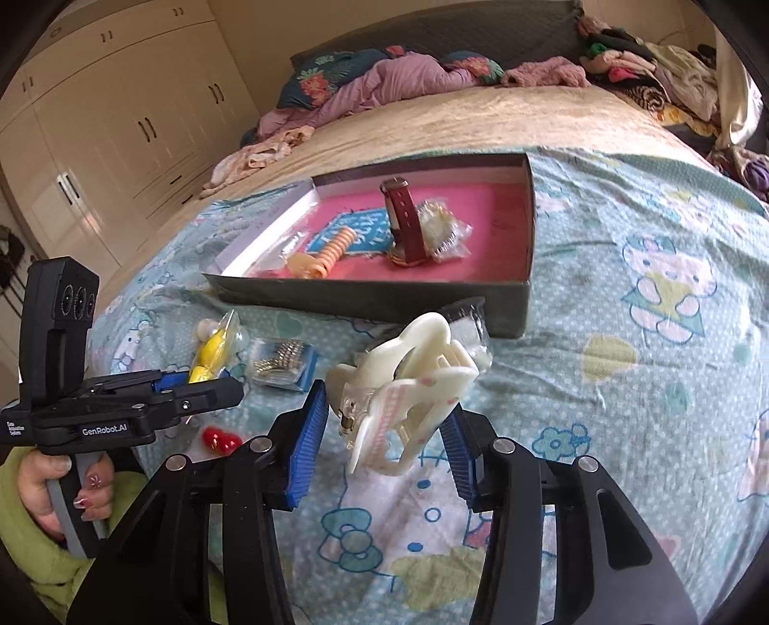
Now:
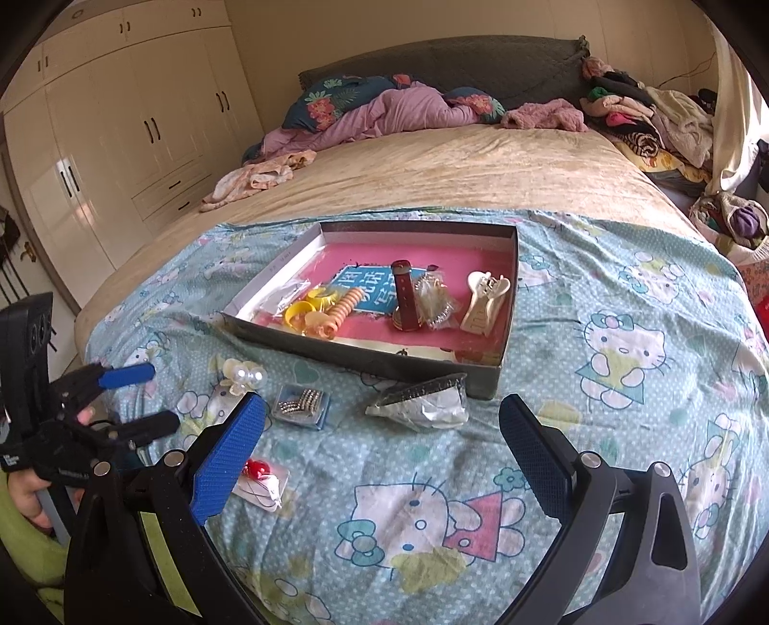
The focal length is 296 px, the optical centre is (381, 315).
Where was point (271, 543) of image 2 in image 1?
hidden
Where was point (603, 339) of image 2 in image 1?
[646, 262]
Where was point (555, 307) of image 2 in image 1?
[583, 231]
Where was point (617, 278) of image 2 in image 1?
[646, 204]
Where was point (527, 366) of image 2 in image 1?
[561, 295]
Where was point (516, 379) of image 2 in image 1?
[550, 311]
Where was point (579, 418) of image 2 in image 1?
[636, 356]
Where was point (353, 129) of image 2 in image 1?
[350, 102]
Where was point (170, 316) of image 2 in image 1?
[161, 293]
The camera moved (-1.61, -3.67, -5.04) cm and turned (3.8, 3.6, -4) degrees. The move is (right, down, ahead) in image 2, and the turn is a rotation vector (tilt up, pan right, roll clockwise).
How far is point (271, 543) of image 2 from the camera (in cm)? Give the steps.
Same point in image 1: hidden, so can't triangulate
Depth by eye ≈ 16.3 cm
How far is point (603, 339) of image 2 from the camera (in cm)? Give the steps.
Same point in image 1: (646, 262)
Lens distortion: too large to triangulate
Depth by eye ≈ 21.3 cm
